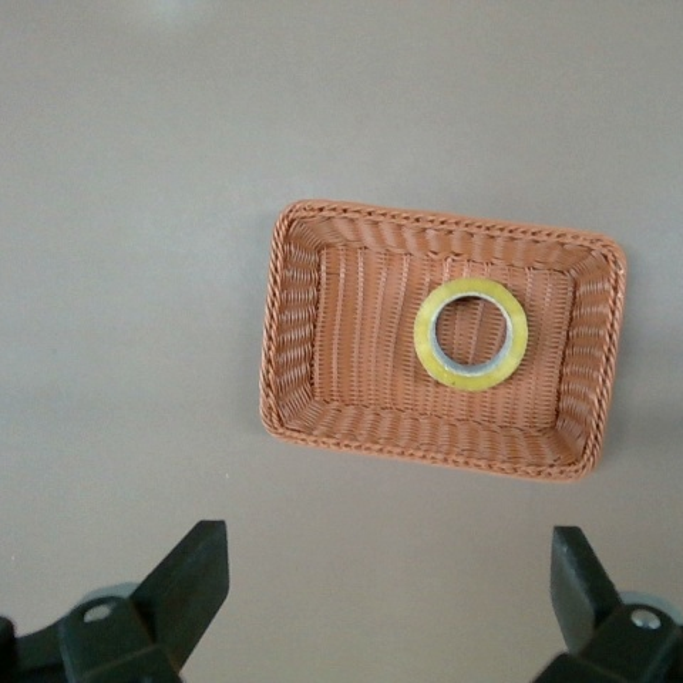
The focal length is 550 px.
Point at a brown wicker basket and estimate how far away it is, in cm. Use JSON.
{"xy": [346, 384], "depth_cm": 61.0}
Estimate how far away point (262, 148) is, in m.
0.595
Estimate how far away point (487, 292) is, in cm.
53.6
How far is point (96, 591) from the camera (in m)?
0.660
